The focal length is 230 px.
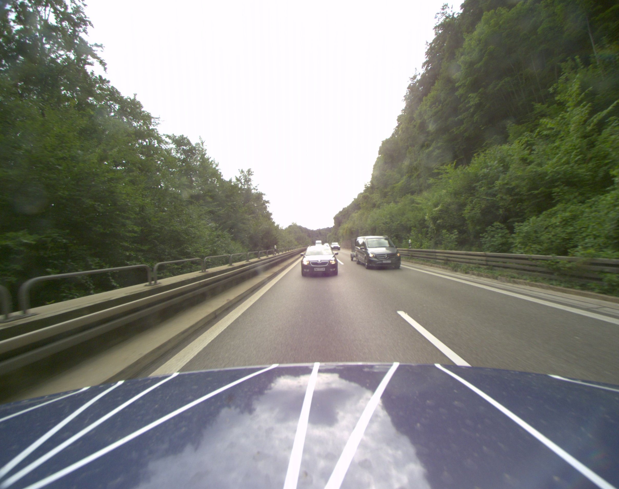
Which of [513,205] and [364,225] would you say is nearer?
[513,205]

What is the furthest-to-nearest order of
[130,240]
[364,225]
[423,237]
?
[364,225], [423,237], [130,240]

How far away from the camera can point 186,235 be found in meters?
13.9

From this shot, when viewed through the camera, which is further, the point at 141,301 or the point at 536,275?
the point at 536,275

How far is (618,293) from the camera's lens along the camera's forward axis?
15.9 feet

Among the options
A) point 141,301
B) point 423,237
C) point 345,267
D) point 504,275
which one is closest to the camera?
point 141,301

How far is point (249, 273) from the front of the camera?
9.80 meters

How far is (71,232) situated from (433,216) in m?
18.9

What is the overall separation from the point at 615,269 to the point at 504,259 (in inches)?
122

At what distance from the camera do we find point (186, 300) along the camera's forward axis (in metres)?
5.17

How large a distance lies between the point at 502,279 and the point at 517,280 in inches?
22.3

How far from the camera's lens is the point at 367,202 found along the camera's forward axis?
7742 centimetres

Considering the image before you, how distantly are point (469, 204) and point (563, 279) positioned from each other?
7310mm

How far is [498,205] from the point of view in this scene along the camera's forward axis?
1079 cm

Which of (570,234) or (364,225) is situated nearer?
(570,234)

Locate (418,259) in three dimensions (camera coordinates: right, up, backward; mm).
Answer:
(7269, -974, -15394)

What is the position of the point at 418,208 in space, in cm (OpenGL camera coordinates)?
(1007, 328, -2121)

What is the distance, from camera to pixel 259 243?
108ft

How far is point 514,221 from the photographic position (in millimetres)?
10016

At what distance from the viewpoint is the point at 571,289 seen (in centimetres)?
580

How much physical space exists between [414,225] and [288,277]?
13250mm

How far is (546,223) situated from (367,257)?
8378 mm

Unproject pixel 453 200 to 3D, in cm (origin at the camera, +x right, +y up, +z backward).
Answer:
(841, 258, -1338)
